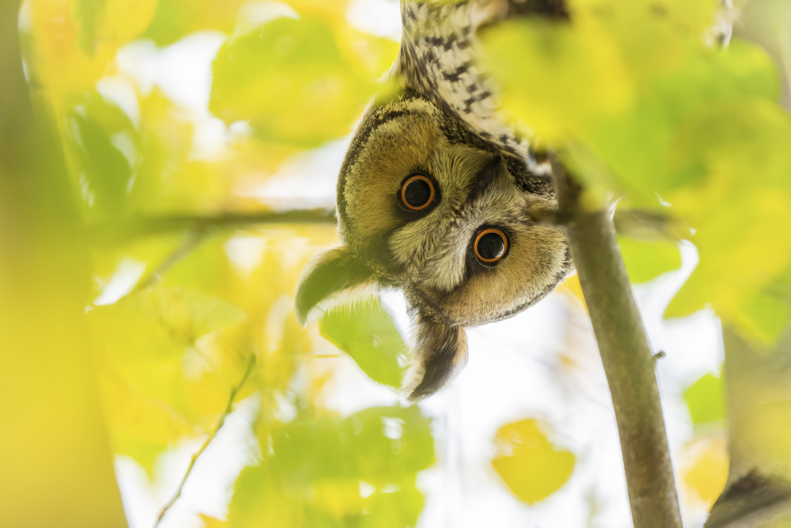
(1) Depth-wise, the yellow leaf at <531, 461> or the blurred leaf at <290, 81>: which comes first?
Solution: the blurred leaf
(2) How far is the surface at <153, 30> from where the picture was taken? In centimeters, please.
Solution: around 22.7 cm
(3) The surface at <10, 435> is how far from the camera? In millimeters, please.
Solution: around 204 mm
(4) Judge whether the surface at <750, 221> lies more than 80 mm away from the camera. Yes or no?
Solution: yes
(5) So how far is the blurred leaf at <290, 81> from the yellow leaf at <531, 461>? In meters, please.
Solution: around 0.219 m
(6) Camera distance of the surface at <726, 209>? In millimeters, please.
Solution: around 119 mm
